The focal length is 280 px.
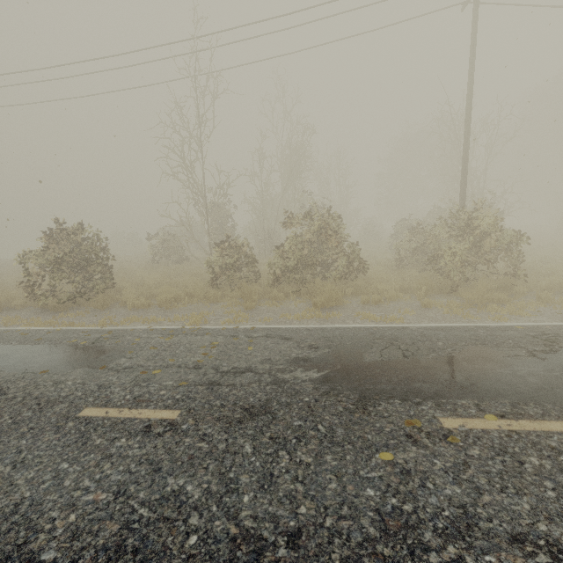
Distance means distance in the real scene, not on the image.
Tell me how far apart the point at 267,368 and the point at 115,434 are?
2.43m

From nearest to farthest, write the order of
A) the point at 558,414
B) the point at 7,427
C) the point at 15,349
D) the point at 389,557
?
the point at 389,557 < the point at 558,414 < the point at 7,427 < the point at 15,349

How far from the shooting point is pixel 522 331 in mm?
6223

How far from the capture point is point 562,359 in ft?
16.0

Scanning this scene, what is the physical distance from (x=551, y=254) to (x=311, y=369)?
1759cm

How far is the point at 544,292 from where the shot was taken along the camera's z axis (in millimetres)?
8453

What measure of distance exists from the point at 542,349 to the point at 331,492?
16.9 feet

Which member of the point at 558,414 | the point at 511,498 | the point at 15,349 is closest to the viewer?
the point at 511,498

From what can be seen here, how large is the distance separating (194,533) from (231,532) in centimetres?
32

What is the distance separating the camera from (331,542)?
232cm

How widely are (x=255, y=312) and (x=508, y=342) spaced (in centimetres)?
639

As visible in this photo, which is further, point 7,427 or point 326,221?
point 326,221

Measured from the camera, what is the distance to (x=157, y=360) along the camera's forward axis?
18.6ft

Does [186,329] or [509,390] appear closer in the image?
[509,390]

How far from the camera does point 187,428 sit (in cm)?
368

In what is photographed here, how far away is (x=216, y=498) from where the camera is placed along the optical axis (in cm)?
274

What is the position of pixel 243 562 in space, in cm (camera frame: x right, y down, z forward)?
(-30, 222, 222)

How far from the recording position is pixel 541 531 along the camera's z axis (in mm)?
2311

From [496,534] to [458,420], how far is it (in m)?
1.38

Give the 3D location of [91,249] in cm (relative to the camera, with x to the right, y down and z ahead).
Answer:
(-791, -133, 1170)

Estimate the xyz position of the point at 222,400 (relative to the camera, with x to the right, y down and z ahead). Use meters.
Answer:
(-0.89, 1.79, 4.22)

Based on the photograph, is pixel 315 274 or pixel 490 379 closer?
pixel 490 379

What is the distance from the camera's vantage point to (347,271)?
11.3 m
